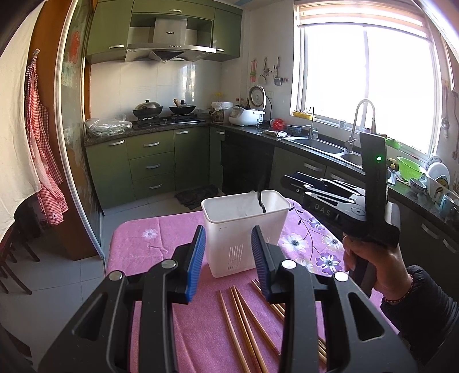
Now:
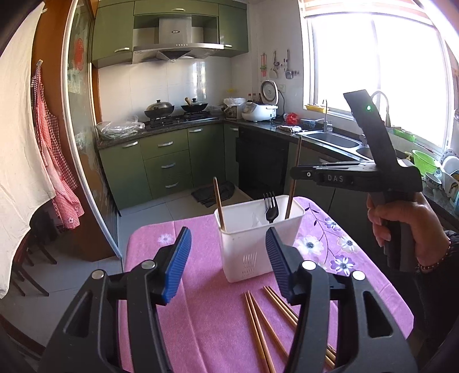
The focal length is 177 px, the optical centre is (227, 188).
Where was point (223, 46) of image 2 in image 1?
[215, 50]
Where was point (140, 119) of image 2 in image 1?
[128, 118]
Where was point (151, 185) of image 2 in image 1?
[136, 185]
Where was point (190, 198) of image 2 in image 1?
[174, 200]
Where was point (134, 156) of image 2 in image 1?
[120, 155]
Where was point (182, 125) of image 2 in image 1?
[169, 126]
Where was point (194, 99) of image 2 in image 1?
[182, 101]
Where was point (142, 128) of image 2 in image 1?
[129, 127]
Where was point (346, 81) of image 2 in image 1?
[334, 90]
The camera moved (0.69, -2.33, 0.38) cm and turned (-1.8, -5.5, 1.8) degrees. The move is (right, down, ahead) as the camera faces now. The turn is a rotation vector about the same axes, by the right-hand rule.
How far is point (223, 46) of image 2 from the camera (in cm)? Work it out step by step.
Match in image 1: (215, 50)
Lens distortion: too large to triangulate
Estimated depth ~ 140.7 cm
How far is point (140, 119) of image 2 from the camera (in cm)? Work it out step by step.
Match in image 1: (128, 118)
Lens distortion: too large to triangulate
Estimated depth ~ 174.0 cm
